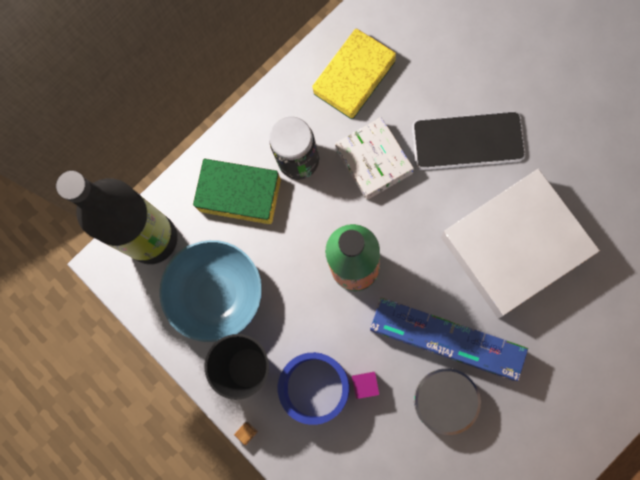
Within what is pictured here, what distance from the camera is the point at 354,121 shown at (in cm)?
111.7

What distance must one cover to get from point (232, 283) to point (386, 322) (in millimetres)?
223

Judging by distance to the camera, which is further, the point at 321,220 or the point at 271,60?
the point at 271,60

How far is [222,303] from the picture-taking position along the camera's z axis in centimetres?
107.8

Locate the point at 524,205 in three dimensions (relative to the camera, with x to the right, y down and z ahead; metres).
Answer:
(0.271, -0.046, 1.030)

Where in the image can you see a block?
[245, 433]

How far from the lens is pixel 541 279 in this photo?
101.0 cm

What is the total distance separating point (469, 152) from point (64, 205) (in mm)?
882

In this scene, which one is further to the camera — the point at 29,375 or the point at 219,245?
the point at 29,375

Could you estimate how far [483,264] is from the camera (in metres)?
1.019

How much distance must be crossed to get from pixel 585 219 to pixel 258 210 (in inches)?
17.72

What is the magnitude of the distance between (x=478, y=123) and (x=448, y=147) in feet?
0.181

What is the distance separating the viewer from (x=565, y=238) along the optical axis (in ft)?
3.340

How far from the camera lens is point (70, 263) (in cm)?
110.7

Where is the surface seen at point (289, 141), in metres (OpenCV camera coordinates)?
(-0.039, -0.127, 1.002)

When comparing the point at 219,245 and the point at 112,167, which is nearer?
the point at 219,245

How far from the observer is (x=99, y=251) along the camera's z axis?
110.7cm

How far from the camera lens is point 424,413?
1002 mm
